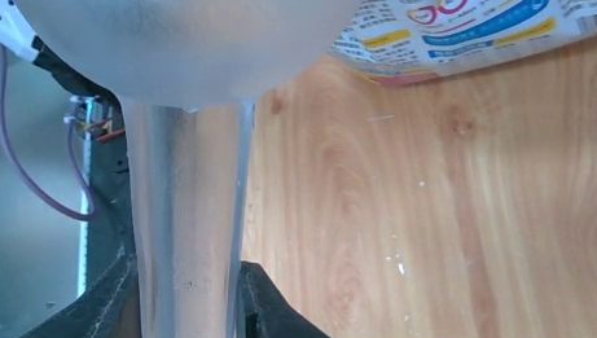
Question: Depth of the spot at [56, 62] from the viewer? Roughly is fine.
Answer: Its depth is about 51 centimetres.

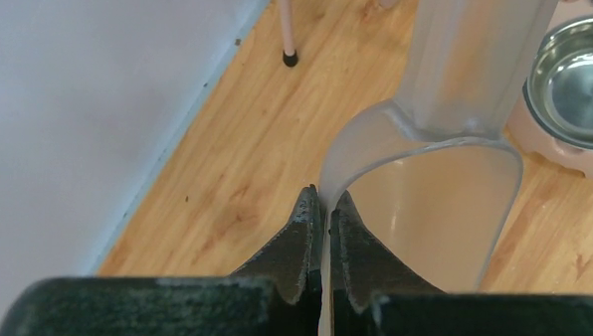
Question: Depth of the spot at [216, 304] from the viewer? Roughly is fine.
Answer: Its depth is about 3 centimetres.

